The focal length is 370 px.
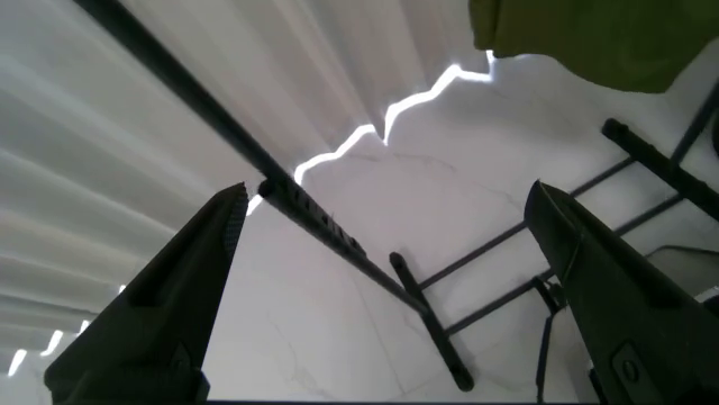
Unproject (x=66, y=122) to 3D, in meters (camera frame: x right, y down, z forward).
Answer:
(-0.724, -0.203, 0.899)

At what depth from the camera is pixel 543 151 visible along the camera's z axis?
1077 millimetres

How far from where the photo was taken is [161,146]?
106.9 cm

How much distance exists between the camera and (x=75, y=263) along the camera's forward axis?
121.9 cm

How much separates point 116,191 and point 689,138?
147.4 centimetres

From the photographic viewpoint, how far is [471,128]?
1201 millimetres

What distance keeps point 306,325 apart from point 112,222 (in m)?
0.702

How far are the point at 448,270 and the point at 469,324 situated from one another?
15.4cm

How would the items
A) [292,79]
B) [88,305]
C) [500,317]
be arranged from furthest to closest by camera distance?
1. [88,305]
2. [292,79]
3. [500,317]

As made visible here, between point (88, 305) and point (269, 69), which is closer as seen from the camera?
point (269, 69)

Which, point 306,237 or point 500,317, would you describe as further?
point 306,237

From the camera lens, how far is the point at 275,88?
108.6cm

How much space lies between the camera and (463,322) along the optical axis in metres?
0.949

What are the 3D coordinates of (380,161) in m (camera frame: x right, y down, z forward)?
(0.081, -0.147, 1.280)

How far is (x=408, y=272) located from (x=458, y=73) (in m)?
0.728

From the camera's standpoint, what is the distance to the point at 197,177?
121.2cm

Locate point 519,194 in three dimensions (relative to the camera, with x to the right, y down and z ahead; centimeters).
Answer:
(46.7, -2.7, 104.7)

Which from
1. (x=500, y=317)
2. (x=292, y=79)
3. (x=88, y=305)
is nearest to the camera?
(x=500, y=317)

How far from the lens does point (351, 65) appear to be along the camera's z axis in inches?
43.50

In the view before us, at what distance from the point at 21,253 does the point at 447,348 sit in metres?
1.280

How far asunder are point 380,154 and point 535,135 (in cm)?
49.8

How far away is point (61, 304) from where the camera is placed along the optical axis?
4.310ft
